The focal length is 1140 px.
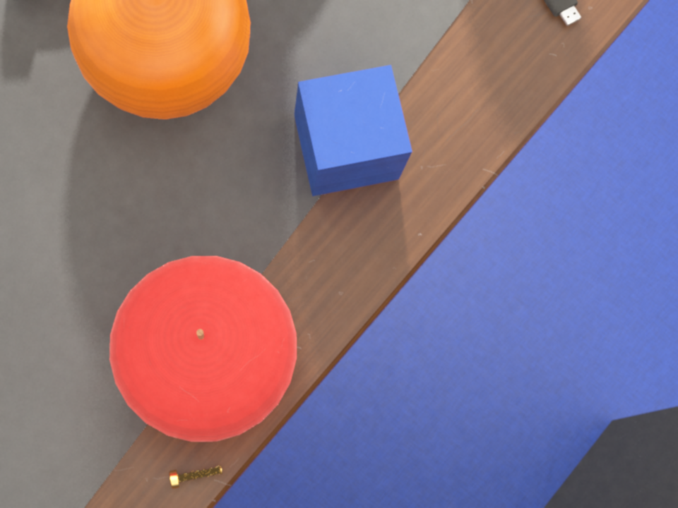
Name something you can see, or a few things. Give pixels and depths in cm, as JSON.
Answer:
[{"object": "block", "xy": [352, 130], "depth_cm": 47.9}, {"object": "plug", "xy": [564, 10], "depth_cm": 54.1}]

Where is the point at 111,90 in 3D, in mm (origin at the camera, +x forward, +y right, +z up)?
(471, -94, 67)

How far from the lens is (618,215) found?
1.453m

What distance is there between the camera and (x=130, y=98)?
47.1 centimetres

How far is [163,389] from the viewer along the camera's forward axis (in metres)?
0.430

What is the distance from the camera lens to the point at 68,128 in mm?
513

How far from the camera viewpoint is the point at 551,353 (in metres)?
1.409

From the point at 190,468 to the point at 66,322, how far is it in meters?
0.083

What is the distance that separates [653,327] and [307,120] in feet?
3.417

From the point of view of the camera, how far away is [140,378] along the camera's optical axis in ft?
1.421

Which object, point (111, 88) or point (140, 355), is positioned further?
point (111, 88)

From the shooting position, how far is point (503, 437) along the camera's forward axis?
1382 millimetres

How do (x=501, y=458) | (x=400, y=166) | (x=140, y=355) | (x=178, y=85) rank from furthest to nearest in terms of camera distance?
(x=501, y=458)
(x=400, y=166)
(x=178, y=85)
(x=140, y=355)

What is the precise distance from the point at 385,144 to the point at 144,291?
118mm

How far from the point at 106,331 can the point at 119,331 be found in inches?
2.16

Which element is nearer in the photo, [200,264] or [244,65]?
[200,264]

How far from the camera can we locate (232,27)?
0.469m

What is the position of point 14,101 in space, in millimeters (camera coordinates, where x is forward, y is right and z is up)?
(513, -146, 69)
